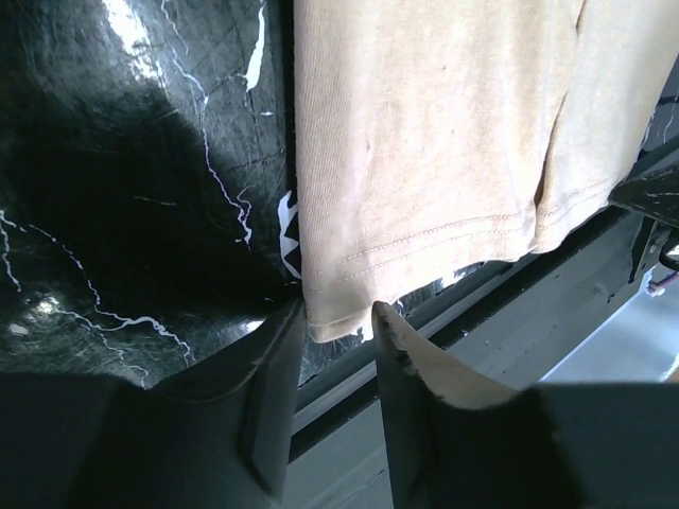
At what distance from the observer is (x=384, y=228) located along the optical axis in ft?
0.500

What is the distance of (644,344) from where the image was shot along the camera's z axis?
507mm

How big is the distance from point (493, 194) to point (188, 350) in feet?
0.449

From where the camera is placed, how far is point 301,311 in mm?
147

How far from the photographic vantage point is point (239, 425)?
0.066m

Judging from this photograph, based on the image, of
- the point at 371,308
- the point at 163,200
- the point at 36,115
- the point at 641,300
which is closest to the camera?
the point at 36,115

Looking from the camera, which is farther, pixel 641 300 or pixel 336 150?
pixel 641 300

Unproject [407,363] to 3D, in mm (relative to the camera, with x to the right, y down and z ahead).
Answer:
(14, 22, 88)

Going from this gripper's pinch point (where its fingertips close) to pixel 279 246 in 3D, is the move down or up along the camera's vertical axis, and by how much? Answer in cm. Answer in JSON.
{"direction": "up", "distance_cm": 2.3}

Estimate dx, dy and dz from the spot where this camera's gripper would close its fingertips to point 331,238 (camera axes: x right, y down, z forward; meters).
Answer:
(-0.001, -0.026, -0.011)

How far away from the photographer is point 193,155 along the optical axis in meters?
0.108

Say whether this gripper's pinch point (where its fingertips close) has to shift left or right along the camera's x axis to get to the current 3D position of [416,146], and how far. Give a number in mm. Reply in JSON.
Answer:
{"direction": "right", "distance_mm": 29}

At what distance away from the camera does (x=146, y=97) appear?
96 mm

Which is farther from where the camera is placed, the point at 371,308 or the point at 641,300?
the point at 641,300

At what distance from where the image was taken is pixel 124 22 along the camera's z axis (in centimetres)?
8.7

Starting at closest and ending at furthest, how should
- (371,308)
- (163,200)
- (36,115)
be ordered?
(36,115), (163,200), (371,308)

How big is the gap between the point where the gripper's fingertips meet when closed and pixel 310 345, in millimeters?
24

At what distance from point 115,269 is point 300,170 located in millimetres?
58

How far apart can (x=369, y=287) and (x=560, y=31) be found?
128 millimetres

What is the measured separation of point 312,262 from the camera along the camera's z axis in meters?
0.139

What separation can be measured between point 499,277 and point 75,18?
227mm

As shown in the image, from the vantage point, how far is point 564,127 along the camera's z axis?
0.636ft

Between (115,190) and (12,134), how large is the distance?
0.073 feet

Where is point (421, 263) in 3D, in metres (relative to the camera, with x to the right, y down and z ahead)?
(0.033, 0.002, 0.171)

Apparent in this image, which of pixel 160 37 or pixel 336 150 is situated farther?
pixel 336 150

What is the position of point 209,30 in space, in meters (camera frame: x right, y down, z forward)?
(-0.031, -0.054, 0.097)
